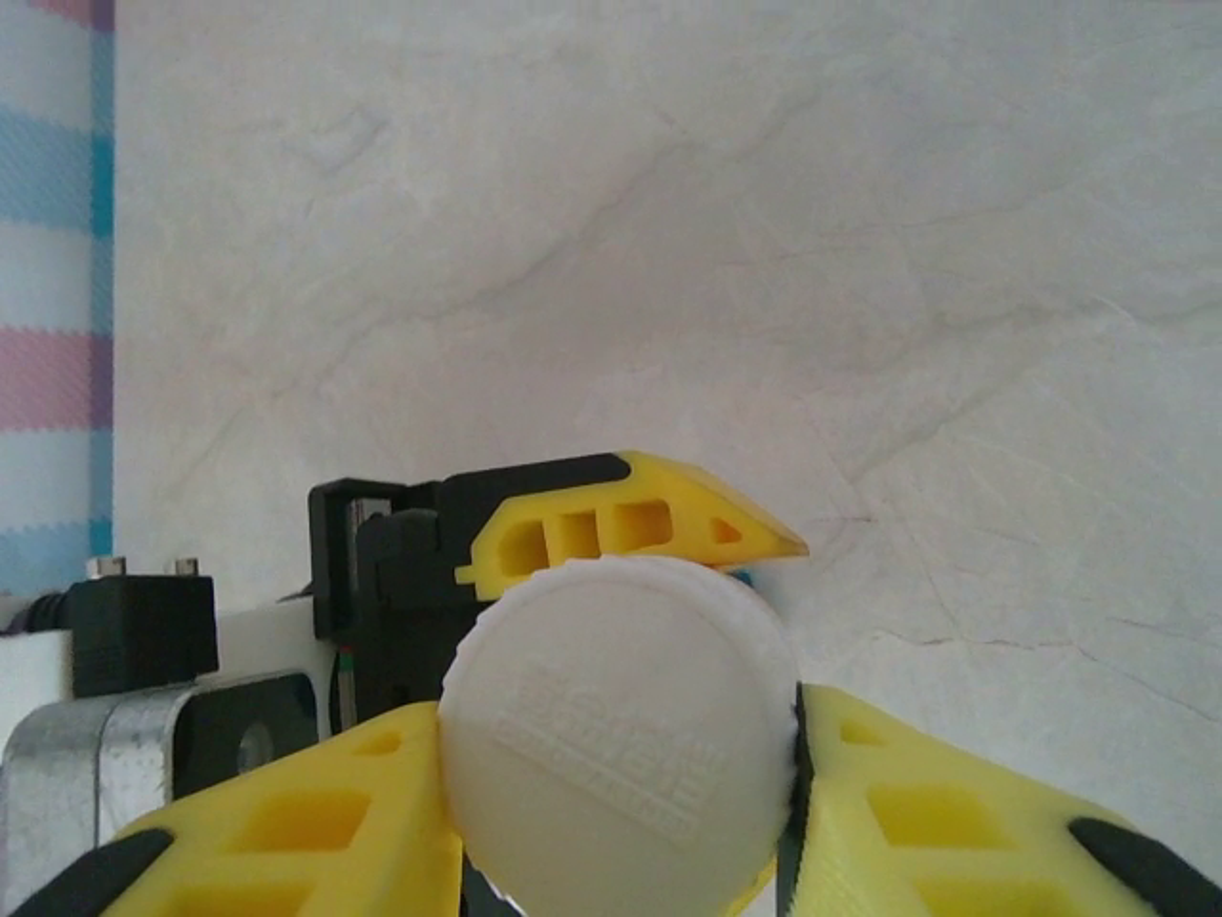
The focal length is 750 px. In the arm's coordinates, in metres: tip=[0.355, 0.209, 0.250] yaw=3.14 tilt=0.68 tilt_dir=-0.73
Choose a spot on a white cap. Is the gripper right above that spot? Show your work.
White cap: pixel (617, 698)
Spot straight below the gripper: (614, 744)
Error right in the image: about 0.007 m
Error up in the image: about 0.010 m
Image right, in the arm's axes = (cos(yaw), sin(yaw)) = (cos(3.14), sin(3.14)) = (-1.000, 0.002)
Image up, in the arm's axes = (-sin(yaw), cos(yaw)) = (-0.002, -1.000)
Move = error right * image right + error up * image up = 0.007 * (-1.000, 0.002) + 0.010 * (-0.002, -1.000) = (-0.007, -0.010) m
Target = tip + move = (0.355, 0.209) + (-0.007, -0.010) = (0.348, 0.199) m
Distance to move = sqrt((-0.007)^2 + (-0.010)^2) = 0.012 m
Lined up (within 0.02 m)? 0.012 < 0.02, so yes
